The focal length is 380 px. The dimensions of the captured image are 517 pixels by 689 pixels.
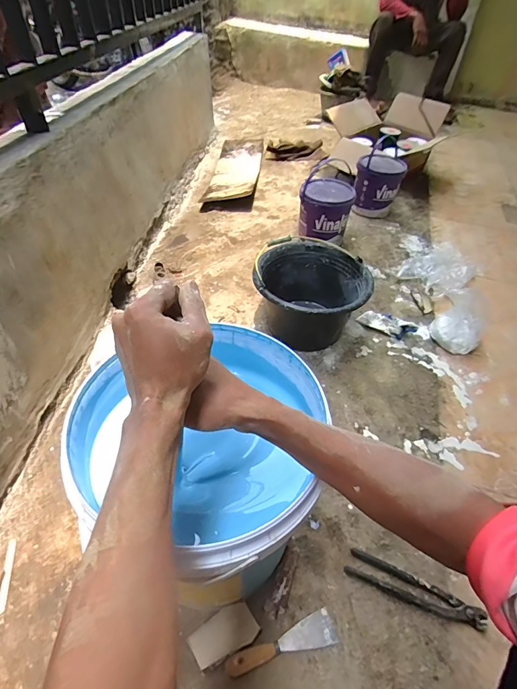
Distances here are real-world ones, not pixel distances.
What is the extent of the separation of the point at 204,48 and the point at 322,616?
2112 millimetres

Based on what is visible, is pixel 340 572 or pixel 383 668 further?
pixel 340 572

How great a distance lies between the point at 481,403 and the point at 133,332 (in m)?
0.92

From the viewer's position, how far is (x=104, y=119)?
3.136 ft

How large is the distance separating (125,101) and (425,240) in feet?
3.71

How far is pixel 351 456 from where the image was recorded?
0.35m

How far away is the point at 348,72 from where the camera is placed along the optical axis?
7.155ft

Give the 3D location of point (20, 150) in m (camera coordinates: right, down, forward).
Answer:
(-0.444, -0.362, 0.711)

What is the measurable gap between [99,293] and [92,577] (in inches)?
33.91

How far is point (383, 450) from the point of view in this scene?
13.96 inches

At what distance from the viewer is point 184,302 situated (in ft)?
1.11

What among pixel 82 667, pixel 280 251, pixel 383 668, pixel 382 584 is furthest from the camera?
pixel 280 251

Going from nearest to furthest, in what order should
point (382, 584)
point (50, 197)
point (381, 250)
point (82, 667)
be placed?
point (82, 667)
point (382, 584)
point (50, 197)
point (381, 250)

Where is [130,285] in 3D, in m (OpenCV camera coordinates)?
(-0.401, -0.184, 1.195)

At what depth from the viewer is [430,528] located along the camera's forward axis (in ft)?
1.08

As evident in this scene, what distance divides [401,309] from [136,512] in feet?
3.54

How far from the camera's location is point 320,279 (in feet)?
3.64

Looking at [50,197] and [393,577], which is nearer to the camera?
[393,577]

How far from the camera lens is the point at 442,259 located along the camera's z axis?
4.537 feet

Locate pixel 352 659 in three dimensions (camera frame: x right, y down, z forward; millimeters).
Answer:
(143, 482, 582)

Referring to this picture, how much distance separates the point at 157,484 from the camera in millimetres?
289

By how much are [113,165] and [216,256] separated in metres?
0.43
